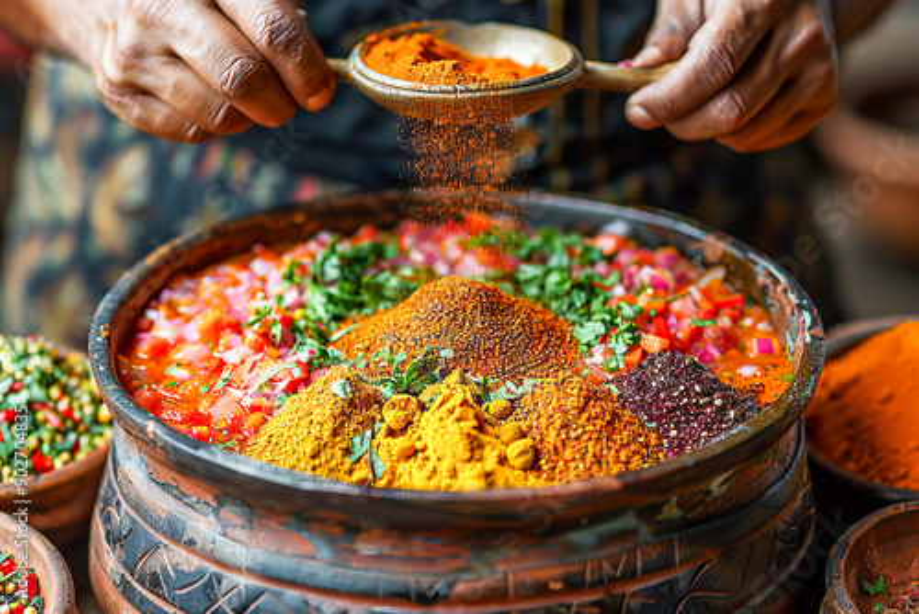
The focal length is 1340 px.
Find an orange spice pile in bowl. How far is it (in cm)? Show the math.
Position in the image: (440, 61)
Edges: (364, 52), (544, 72)
Size in the image = √((544 − 364)² + (72 − 52)²) = 181 px
Actual size ≈ 8.1 cm
Distance = focal length × actual size ÷ size in the image = 1340 × 8.1 ÷ 181 = 60.0 cm
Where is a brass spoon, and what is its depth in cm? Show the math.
Position in the image: (499, 90)
Edges: (337, 76), (671, 65)
Size in the image = √((671 − 337)² + (76 − 65)²) = 334 px
Actual size ≈ 14.5 cm
Distance = focal length × actual size ÷ size in the image = 1340 × 14.5 ÷ 334 = 58.2 cm
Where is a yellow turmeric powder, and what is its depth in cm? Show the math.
Position in the image: (453, 447)
Edges: (374, 442), (533, 453)
Size in the image = √((533 − 374)² + (453 − 442)²) = 159 px
Actual size ≈ 5.9 cm
Distance = focal length × actual size ÷ size in the image = 1340 × 5.9 ÷ 159 = 49.7 cm
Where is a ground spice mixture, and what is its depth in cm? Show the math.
Position in the image: (471, 331)
Edges: (342, 337), (576, 344)
Size in the image = √((576 − 342)² + (344 − 337)²) = 234 px
Actual size ≈ 10.1 cm
Distance = focal length × actual size ÷ size in the image = 1340 × 10.1 ÷ 234 = 57.8 cm
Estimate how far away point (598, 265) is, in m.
0.668
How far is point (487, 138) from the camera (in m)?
0.597
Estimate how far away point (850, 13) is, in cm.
75.5
